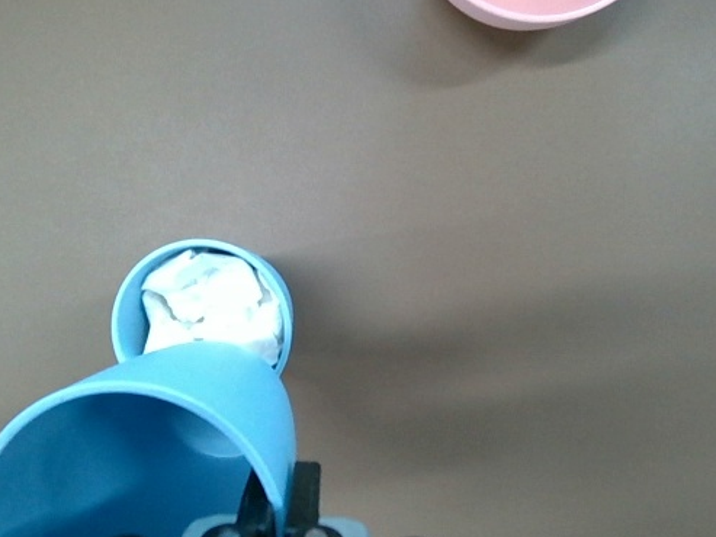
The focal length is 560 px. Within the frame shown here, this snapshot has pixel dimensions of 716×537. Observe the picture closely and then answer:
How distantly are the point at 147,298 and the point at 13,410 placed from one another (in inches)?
6.60

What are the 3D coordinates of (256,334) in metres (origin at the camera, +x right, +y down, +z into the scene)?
(-0.047, 0.031, 0.256)

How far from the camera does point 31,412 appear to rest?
0.412ft

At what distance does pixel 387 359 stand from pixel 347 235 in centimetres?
8.0

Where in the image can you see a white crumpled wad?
(211, 302)

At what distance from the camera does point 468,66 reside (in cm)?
34.5

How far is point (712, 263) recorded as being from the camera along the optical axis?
0.35 m

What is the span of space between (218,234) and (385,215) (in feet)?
0.34

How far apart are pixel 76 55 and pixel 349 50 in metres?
0.17

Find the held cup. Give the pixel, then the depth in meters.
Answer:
(134, 472), 0.194 meters

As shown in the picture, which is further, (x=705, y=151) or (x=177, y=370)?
(x=705, y=151)

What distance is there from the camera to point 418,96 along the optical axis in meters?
0.34

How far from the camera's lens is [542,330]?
353 mm

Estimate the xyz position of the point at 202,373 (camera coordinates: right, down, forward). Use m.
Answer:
(-0.043, 0.029, 0.152)

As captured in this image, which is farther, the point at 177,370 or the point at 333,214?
the point at 333,214

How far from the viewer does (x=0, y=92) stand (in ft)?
1.10

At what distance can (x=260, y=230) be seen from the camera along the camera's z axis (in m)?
0.34

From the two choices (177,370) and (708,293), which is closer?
(177,370)

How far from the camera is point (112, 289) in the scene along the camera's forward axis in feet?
1.12
